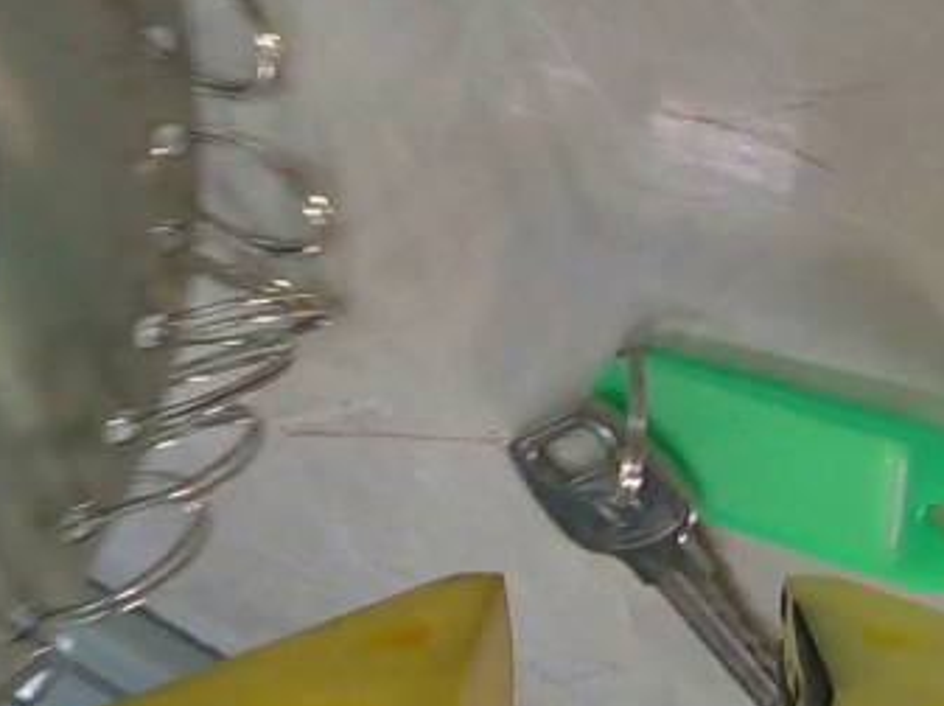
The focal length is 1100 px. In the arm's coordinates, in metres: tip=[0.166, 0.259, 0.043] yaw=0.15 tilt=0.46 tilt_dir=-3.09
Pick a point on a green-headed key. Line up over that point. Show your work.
Green-headed key: pixel (822, 460)
Spot straight below the gripper: (768, 440)
Gap right in the image ≈ 0.006 m
Gap up in the image ≈ -0.001 m
Image right, in the arm's axes = (cos(yaw), sin(yaw)) = (cos(0.15), sin(0.15)) = (0.989, 0.149)
Image up, in the arm's axes = (-sin(yaw), cos(yaw)) = (-0.149, 0.989)
Move = gap right × image right + gap up × image up = 0.006 × (0.989, 0.149) + (-0.001) × (-0.149, 0.989) = (0.006, 0.000) m
New position = tip + move = (0.166, 0.259) + (0.006, 0.000) = (0.172, 0.259) m
Distance to move = √(0.006² + 0.000²) = 0.006 m
Lined up to begin with (within 0.02 m)? 0.006 < 0.02, so yes
